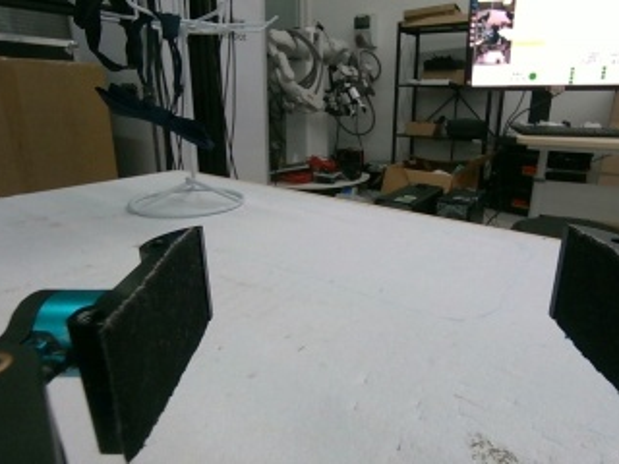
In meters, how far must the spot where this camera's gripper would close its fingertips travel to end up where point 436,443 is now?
0.10

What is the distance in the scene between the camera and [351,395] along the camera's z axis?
0.20m

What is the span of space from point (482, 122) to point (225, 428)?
290.2 centimetres

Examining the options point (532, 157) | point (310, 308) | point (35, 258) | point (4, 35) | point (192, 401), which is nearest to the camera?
point (192, 401)

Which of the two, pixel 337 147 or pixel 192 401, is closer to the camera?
pixel 192 401

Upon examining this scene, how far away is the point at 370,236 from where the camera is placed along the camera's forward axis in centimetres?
40.7

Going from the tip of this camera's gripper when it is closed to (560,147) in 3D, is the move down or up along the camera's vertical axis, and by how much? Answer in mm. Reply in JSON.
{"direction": "up", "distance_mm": 264}

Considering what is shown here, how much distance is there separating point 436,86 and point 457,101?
29.6 cm

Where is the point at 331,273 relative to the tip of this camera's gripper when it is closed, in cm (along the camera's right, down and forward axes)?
(0.1, 2.6, 21.5)

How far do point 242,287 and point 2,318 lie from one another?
14.7 centimetres

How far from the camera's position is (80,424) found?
0.604 feet

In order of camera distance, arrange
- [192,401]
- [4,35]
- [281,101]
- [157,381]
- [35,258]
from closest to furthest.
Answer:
[157,381] → [192,401] → [35,258] → [4,35] → [281,101]

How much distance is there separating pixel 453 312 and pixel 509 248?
14.2 cm

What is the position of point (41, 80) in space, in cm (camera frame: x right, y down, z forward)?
(-107.8, -61.4, 175.9)

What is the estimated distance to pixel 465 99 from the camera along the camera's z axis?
117.68 inches

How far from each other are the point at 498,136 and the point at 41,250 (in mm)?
2870

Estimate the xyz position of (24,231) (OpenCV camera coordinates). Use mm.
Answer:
(-282, -1, 435)

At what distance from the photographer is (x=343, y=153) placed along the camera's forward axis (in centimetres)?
332.3

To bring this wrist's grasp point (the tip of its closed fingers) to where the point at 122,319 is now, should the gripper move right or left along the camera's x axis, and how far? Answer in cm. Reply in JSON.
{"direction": "left", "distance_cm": 4.4}

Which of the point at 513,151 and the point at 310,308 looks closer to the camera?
the point at 310,308

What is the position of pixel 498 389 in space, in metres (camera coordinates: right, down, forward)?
(0.090, 0.075, 0.195)

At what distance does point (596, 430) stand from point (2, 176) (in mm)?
2085

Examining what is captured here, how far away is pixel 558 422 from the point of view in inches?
6.84

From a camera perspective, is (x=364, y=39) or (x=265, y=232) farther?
(x=364, y=39)

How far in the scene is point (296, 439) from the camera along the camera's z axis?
0.563ft

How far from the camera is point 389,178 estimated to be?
268.0 cm

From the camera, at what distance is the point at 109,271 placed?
13.30 inches
